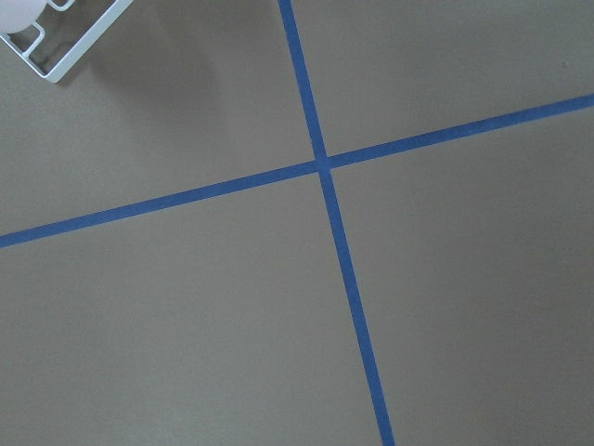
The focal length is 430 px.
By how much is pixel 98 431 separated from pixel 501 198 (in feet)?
1.257

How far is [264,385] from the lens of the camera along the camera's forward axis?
1.162 ft

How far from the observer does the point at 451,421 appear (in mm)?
346

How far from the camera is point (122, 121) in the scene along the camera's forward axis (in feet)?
1.175

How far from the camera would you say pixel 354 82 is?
34.7 cm

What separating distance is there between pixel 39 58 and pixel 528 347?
463 millimetres

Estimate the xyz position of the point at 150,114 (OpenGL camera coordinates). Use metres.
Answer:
(-0.121, 0.091, -0.357)

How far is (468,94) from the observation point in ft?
1.121

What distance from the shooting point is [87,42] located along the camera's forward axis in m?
0.354

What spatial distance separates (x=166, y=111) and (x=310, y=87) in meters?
0.120

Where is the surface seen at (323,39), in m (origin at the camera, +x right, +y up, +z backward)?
(0.021, 0.150, -0.348)

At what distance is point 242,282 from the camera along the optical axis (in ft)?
1.162

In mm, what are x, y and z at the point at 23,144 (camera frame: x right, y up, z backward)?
(-231, 68, -363)

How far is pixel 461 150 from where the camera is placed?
0.343 metres

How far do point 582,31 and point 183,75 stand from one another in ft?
1.047

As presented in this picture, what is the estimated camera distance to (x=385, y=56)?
1.132 ft

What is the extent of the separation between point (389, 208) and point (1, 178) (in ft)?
1.071

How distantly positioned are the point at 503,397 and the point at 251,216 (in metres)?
0.247
